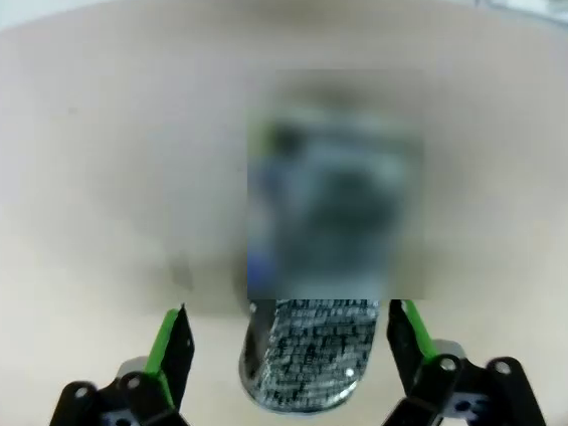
Question: Does the point at [446, 402] lie farther from the camera than the can at [306, 366]? True or false?
Answer: false

Question: Estimate the distance between the camera and the point at [333, 34]. [millimeters] Reply in plain English.
Answer: The point at [333, 34] lies at roughly 125 mm from the camera.

Question: So which is further, the point at [553, 59] or the point at [29, 265]? Reply in plain English.
Answer: Measured from the camera, the farther of the point at [553, 59] and the point at [29, 265] is the point at [29, 265].

Question: I'm wondering how far the point at [333, 34] is from the can at [306, 366]. [millimeters] Reply in plain English.
Answer: Straight-line distance, the can at [306, 366] to the point at [333, 34]: 120 mm.

Question: Which one is deeper in the image, the point at [5, 62] or the point at [458, 389]? Reply in plain English.
Answer: Between the point at [5, 62] and the point at [458, 389], the one that lies farther from the camera is the point at [5, 62].

Question: How far does the camera sit from the point at [291, 409], in millimeters? Reply in plain English.
Answer: From the lens, the point at [291, 409] is about 122 mm away.

Question: How far are the point at [5, 62] and the point at [291, 409] from each other, in millimeters? Reply in plain English.
Answer: A string stretched from the point at [5, 62] to the point at [291, 409] would measure 196 mm.

